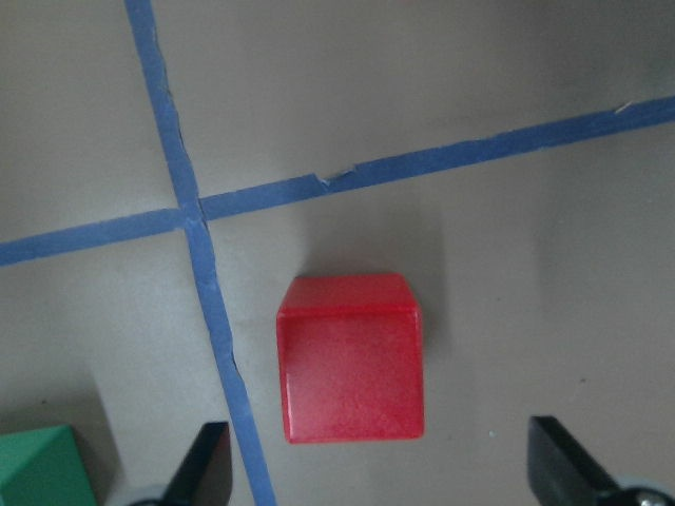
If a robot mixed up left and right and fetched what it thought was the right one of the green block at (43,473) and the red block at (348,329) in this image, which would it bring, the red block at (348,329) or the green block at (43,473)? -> the green block
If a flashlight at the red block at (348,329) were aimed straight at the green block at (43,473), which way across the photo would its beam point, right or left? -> left
